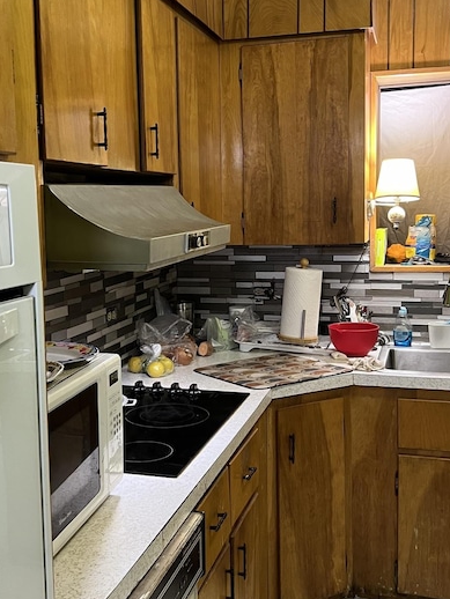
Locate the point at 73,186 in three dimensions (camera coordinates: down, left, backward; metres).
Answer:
(-0.27, 0.37, -1.70)

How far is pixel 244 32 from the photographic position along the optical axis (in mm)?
2832

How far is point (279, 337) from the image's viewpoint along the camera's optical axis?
3.03m

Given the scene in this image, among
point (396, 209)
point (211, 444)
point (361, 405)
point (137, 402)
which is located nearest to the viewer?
point (211, 444)

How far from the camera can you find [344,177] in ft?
9.38

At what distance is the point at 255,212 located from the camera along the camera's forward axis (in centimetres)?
295

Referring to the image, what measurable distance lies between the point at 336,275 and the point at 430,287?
40 centimetres

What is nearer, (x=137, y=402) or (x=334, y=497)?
(x=137, y=402)

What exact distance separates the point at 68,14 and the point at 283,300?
1.66 m

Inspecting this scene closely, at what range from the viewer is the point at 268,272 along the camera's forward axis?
3.25m

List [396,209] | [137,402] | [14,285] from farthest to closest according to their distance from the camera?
[396,209]
[137,402]
[14,285]

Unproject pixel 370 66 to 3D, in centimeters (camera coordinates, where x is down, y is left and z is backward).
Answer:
(-101, -63, -309)

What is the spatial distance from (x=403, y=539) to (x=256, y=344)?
35.3 inches

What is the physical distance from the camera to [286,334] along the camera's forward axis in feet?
9.76

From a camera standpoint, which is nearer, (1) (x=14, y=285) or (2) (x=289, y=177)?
(1) (x=14, y=285)

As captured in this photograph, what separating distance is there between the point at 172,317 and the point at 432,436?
1.08 meters

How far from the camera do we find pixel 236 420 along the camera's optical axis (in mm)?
2046

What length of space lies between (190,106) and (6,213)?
182 centimetres

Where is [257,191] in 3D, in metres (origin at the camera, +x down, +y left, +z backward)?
(-0.45, -0.13, -2.94)

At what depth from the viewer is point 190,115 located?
2.50 m

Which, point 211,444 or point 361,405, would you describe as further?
point 361,405

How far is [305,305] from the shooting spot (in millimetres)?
2929

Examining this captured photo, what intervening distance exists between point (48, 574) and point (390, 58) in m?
2.74
